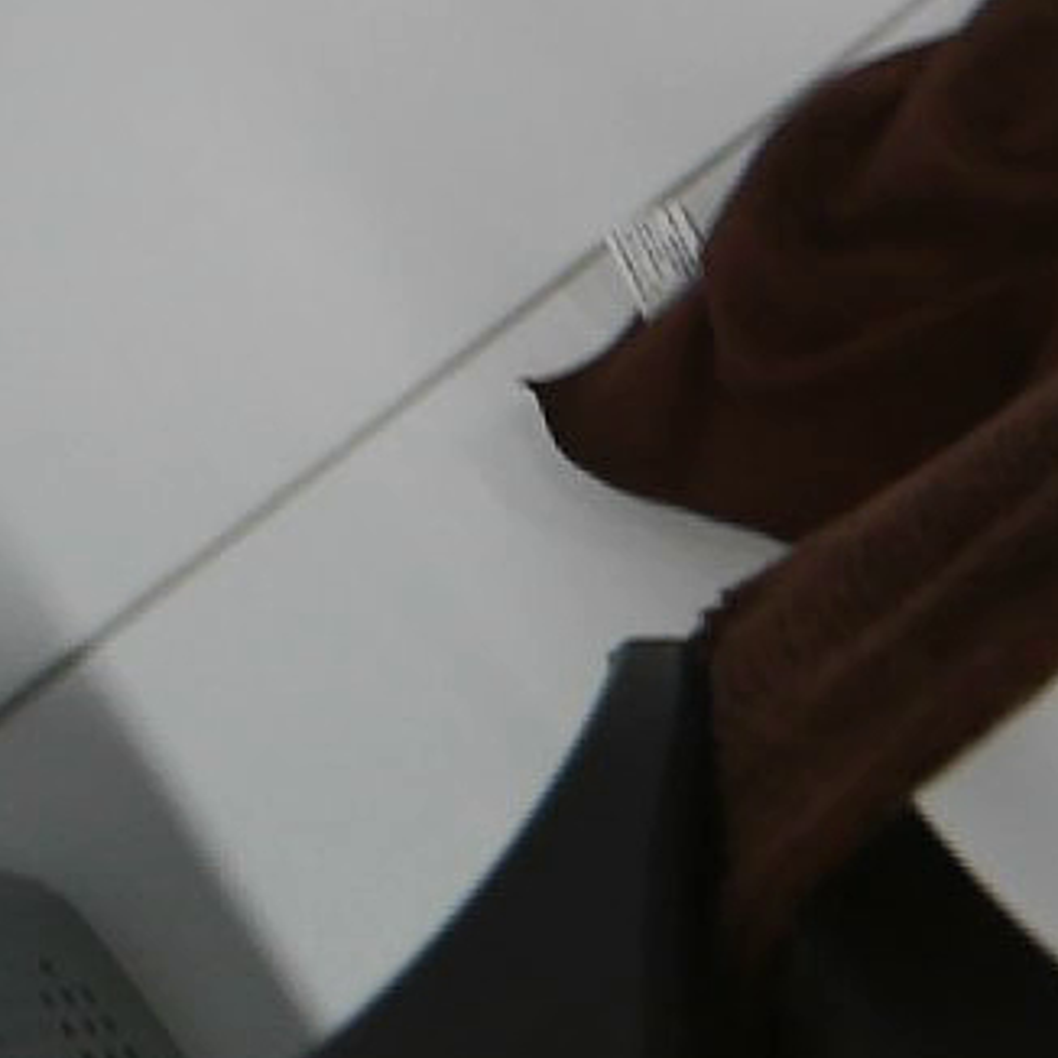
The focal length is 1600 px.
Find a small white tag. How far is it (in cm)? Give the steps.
Location: (653, 254)
Endpoints: (623, 279), (699, 229)
Span in the image = √((699 - 623)² + (279 - 229)²) = 91 px
Actual span ≈ 2.9 cm
Depth = focal length · actual span / span in the image = 1600 · 2.9 / 91 = 51.0 cm
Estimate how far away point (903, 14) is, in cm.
51.3
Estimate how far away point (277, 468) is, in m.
0.509
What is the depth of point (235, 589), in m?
0.500
